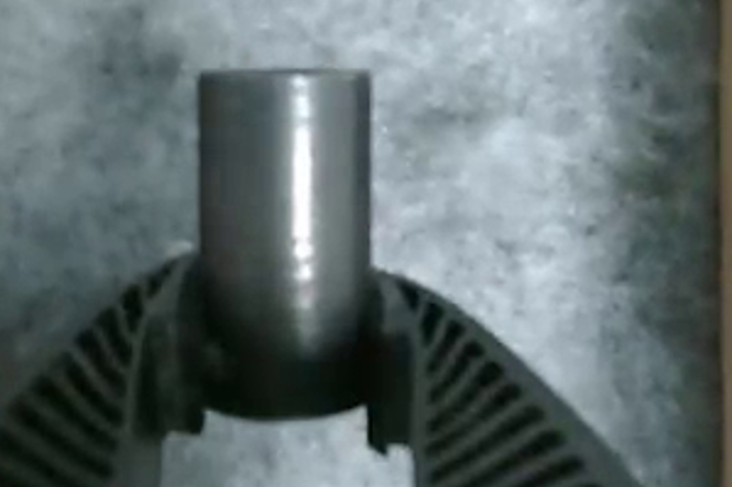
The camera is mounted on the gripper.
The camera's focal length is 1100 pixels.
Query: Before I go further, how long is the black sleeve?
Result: Approx. 1.4 inches
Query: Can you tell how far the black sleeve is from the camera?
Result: Approx. 4.5 inches
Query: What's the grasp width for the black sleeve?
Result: Approx. 0.7 inches
